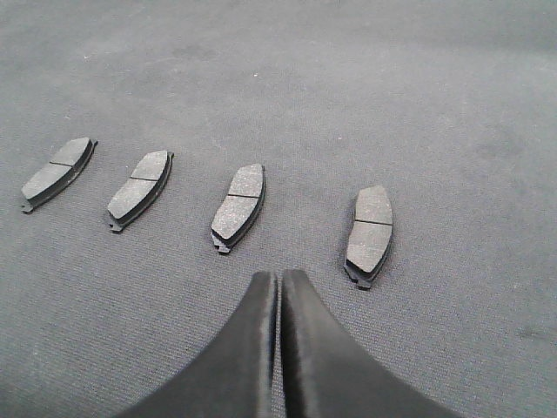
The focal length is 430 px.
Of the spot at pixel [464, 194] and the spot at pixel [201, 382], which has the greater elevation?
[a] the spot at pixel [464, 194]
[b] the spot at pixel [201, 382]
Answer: b
